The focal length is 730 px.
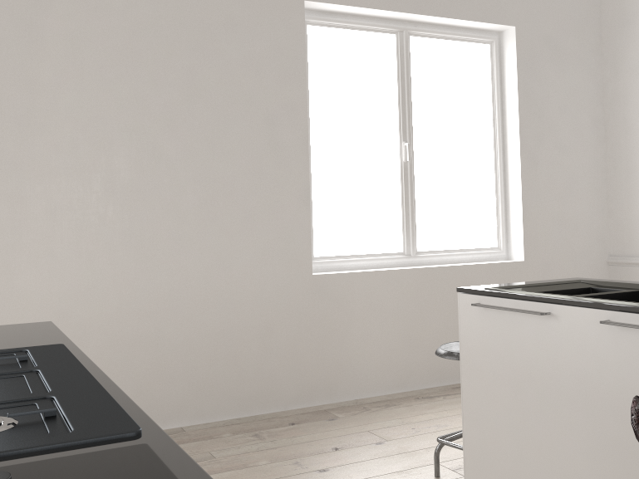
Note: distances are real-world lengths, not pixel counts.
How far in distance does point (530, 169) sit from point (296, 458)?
297 cm

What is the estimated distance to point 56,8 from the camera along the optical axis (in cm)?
403

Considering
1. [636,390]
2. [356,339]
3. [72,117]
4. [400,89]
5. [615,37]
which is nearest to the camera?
[636,390]

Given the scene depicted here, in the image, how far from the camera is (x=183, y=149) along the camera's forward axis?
434 cm

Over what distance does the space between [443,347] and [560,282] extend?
665 millimetres

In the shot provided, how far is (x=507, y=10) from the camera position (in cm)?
539

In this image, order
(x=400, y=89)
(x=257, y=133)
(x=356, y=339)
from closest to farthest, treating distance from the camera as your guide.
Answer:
(x=257, y=133) < (x=356, y=339) < (x=400, y=89)

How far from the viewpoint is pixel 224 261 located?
4.46m

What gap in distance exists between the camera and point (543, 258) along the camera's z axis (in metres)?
5.54

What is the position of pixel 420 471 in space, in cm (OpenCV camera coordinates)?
(47, 106, 341)

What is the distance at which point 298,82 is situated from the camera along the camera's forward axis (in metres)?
4.66

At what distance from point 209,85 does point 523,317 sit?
2642 mm

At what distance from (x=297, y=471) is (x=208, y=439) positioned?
2.51 feet

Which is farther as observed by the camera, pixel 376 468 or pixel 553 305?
pixel 376 468

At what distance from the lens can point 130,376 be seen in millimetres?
4226

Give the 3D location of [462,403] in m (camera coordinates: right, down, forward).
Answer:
(0.55, 0.63, 2.82)

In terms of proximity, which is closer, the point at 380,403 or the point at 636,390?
the point at 636,390

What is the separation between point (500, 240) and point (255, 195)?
208 cm

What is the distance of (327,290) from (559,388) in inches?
99.3

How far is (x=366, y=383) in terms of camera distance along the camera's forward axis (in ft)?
16.0

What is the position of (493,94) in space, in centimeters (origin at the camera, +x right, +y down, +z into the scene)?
(134, -112, 556)

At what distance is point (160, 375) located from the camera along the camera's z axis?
430cm

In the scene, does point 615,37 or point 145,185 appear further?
point 615,37
